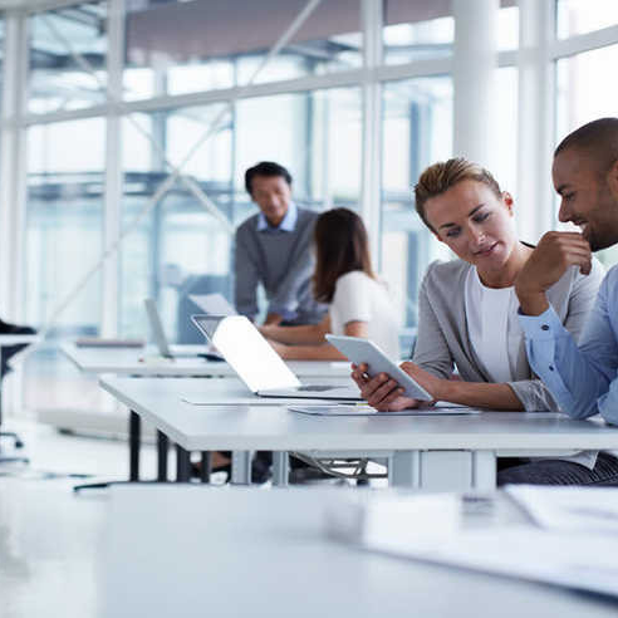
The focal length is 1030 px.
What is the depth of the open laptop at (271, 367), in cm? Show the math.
Endpoints: (198, 315), (335, 400)
True size ≈ 37.8 cm
Size in pixels = √((335 - 198)² + (400 - 315)²) = 161 px
Depth = focal length × true size / size in pixels = 1030 × 37.8 / 161 = 241.8 cm
